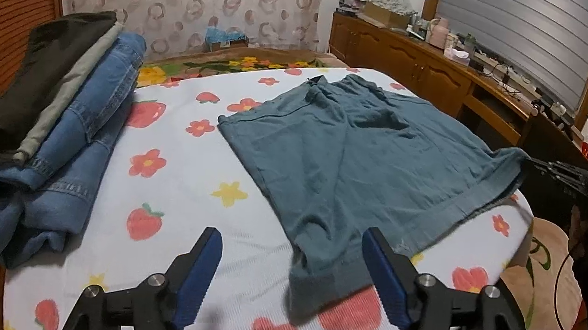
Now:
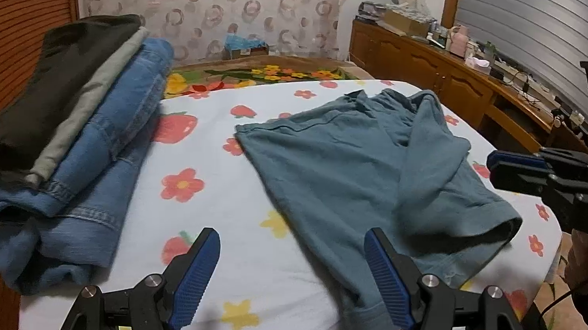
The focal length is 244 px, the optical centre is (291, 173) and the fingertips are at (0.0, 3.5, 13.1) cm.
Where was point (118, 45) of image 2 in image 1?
[95, 40]
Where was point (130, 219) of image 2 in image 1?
[101, 192]
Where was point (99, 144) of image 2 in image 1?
[76, 127]
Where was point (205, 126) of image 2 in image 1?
[172, 112]
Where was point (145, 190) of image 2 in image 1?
[115, 167]
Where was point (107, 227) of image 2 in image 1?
[81, 198]
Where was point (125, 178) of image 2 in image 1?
[98, 157]
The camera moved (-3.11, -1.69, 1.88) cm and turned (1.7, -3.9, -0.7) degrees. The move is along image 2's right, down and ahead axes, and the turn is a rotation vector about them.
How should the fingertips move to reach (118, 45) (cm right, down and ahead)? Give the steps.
In image 1: (95, 40)
Lens distortion: too large to triangulate
Depth ~ 18.0 cm
Right of the camera ~ -18.0 cm
Down from the camera ~ -13.3 cm
Offset = (right, down, depth) - fingertips = (-18.0, -13.3, 18.0) - (0.0, 3.5, 13.1) = (-18.0, -16.8, 4.9) cm
Between the fingers? no
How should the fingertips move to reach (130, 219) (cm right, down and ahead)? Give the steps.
In image 1: (101, 192)
Lens distortion: too large to triangulate
Depth ~ 17.9 cm
Right of the camera ~ -14.2 cm
Down from the camera ~ 4.0 cm
Offset = (right, down, depth) - fingertips = (-14.2, 4.0, 17.9) - (0.0, 3.5, 13.1) = (-14.2, 0.5, 4.8) cm
Between the fingers? no
